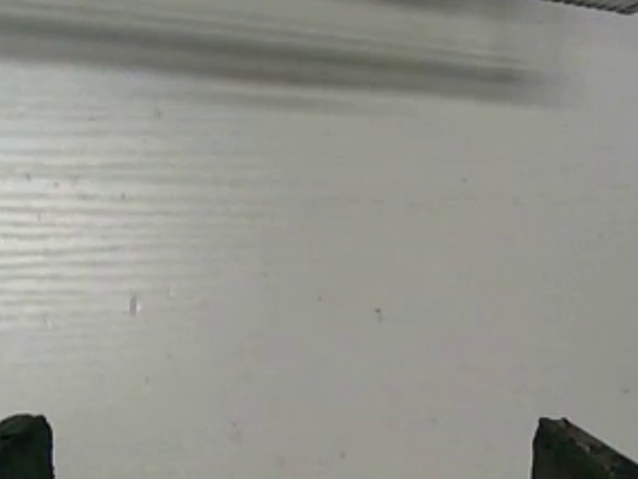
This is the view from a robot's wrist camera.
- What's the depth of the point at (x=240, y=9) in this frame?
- approx. 12.1 in
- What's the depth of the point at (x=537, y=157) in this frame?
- approx. 14.2 in
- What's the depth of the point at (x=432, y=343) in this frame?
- approx. 12.7 in
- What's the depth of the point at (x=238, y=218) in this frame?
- approx. 11.5 in
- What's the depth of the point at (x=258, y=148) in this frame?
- approx. 11.9 in
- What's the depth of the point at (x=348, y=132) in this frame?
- approx. 12.6 in
